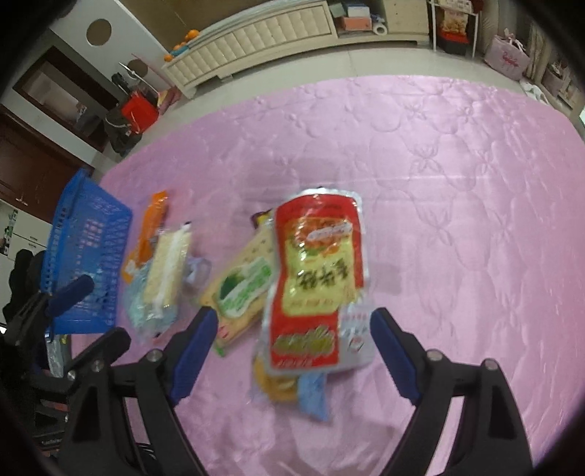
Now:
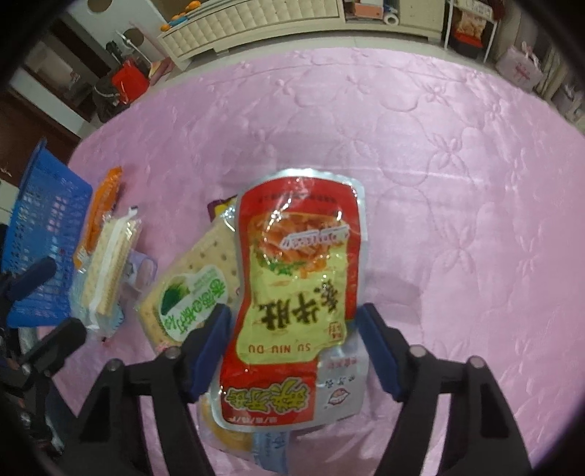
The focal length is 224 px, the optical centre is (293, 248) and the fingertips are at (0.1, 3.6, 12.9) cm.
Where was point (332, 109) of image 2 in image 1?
[336, 137]
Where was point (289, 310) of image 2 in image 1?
[316, 277]
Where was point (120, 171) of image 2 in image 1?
[165, 195]
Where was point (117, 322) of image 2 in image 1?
[173, 316]
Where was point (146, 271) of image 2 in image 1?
[202, 270]
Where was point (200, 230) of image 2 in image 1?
[247, 235]
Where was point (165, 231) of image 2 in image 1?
[216, 239]
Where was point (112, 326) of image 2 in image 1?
[167, 321]
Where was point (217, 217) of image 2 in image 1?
[262, 224]
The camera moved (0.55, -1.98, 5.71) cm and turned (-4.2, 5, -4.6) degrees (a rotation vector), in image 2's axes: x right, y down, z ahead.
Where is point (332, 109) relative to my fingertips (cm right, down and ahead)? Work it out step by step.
Match in image 1: (336, 137)
Lens distortion: too large to triangulate
Depth by eye: about 15.8 cm
Right of the camera: about 3.2 cm
Down from the camera: about -11.5 cm
Offset = (right, down, depth) - fingertips = (3.2, -11.5, 15.8) - (0.1, 3.6, 12.9) = (3.1, -15.1, 2.9) cm
Would the fingertips close on that exact spot? no
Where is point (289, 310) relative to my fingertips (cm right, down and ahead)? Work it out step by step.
Match in image 1: (316, 277)
Lens distortion: small
With the camera's turn undone = (316, 277) rotated by (4.2, -5, 4.6) degrees = (295, 261)
Shift in y = 261 - 310 = -49 px
Pixels from centre = 261 - 248 = 13 px
Depth = (focal length * move down - pixels from centre * move ahead) / shift = (224 * (-1.98) - 13 * 5.71) / (-49) = (-443.52 - 74.23) / (-49) = -517.75 / (-49) = 10.6 cm
Right of the camera = (x - centre x) * depth / focal length = (289 - 293) * 10.6 / 224 = -0.2 cm
Down from the camera = (y - centre y) * depth / focal length = (310 - 248) * 10.6 / 224 = 2.9 cm
Offset = (right, down, depth) - fingertips = (-0.2, 2.9, 10.6) - (0.1, 3.6, 12.9) = (-0.3, -0.7, -2.3) cm
Would the fingertips close on that exact spot? maybe
